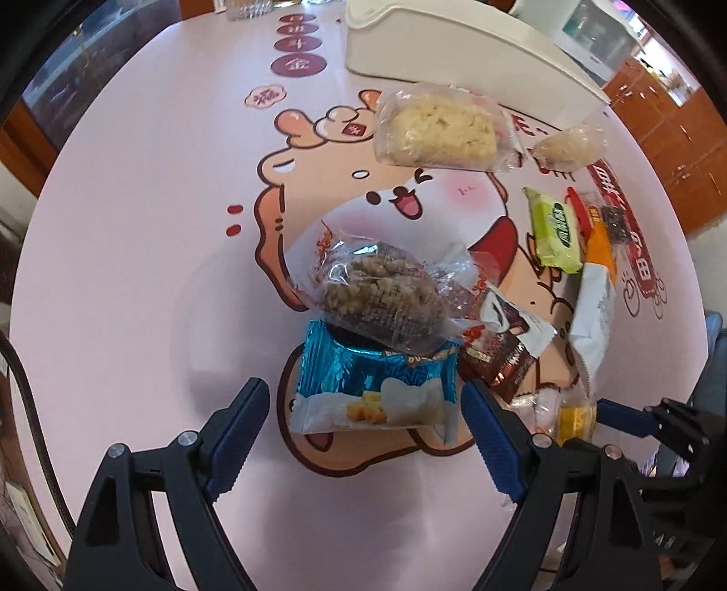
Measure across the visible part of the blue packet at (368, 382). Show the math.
Physical size ≈ 7.0 cm
Edge pixels: (299, 375), (456, 392)
Apparent size = √((456 - 299)² + (392 - 375)²) = 158 px
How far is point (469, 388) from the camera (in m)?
0.104
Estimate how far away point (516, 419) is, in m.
0.079
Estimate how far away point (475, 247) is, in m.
0.161
